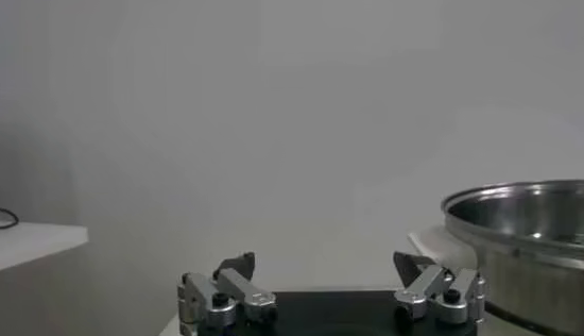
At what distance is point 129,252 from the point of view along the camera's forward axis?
738 mm

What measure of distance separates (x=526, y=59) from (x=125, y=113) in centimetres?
75.9

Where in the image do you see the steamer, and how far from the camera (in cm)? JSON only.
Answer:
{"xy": [559, 249], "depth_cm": 23.1}

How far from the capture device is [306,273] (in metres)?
0.701

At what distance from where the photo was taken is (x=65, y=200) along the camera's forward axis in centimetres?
74.0

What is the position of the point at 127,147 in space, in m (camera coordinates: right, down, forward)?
(-0.328, -0.041, 0.712)

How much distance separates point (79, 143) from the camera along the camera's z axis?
72.2 cm

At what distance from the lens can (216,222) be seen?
70.9 cm

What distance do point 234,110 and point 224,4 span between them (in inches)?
7.58

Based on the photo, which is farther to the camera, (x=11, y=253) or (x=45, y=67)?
(x=45, y=67)

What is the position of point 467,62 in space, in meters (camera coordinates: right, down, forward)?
(0.319, -0.191, 0.619)

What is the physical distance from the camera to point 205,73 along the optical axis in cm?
67.7

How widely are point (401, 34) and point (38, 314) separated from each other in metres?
0.955

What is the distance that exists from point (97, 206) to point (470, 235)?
710 mm

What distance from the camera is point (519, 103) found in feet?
2.027

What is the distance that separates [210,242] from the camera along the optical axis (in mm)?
715

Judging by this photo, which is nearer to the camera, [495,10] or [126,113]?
[495,10]

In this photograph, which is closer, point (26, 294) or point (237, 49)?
point (237, 49)
